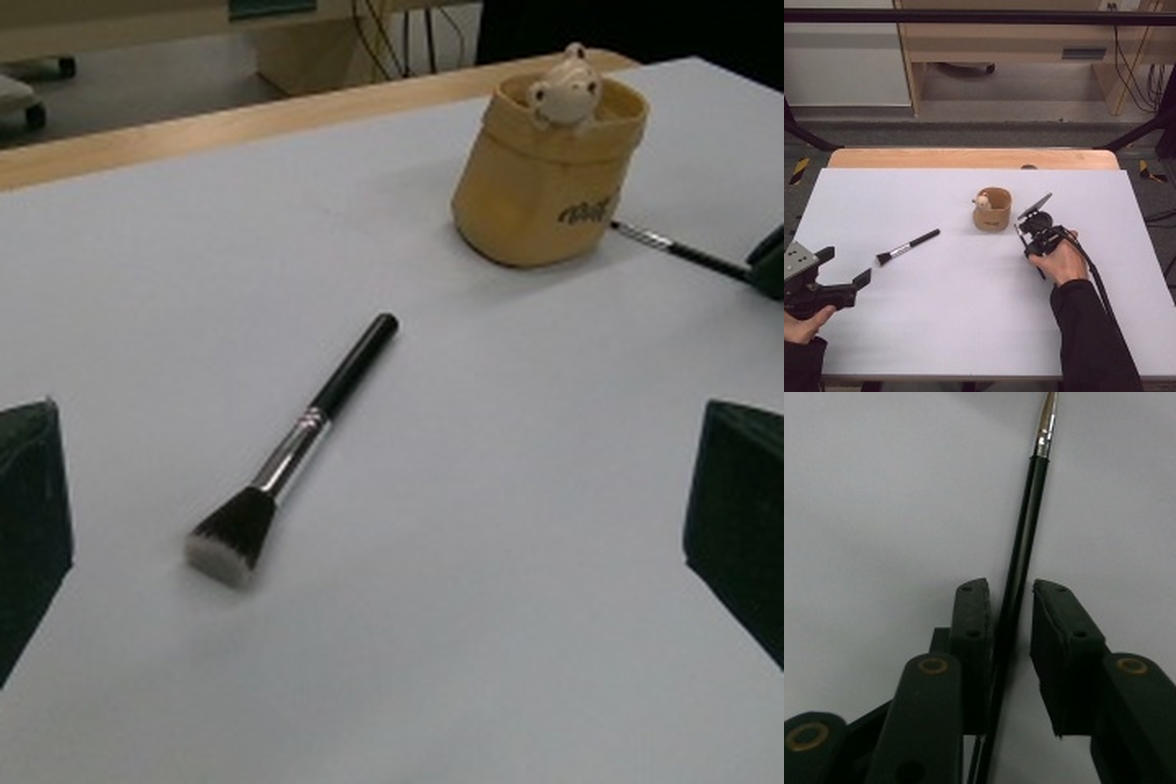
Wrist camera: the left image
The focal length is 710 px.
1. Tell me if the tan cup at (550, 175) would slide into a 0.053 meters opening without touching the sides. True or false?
False.
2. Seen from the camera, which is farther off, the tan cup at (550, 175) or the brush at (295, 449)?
It's the tan cup.
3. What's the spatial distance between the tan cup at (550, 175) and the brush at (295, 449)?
Close to 7.4 inches.
